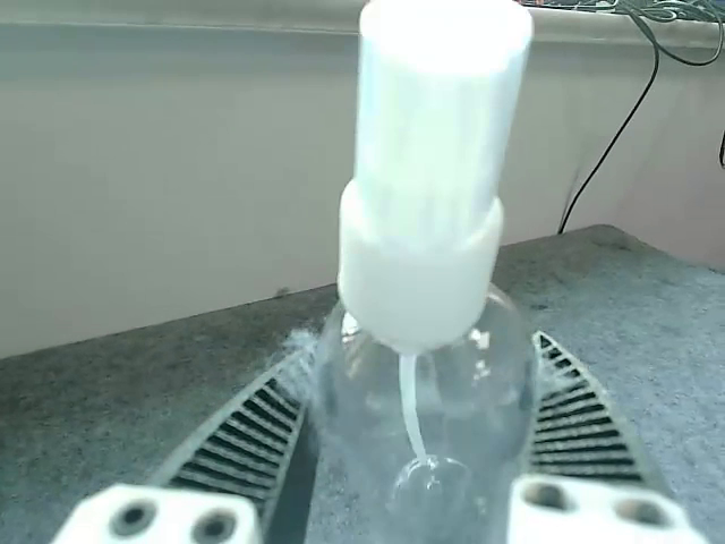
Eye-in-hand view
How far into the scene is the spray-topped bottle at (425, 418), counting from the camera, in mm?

97

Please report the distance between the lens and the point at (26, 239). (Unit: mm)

371

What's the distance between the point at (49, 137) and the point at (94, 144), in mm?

28

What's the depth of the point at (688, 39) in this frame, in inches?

21.4

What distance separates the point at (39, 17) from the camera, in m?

0.295

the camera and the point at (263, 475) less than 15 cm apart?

yes

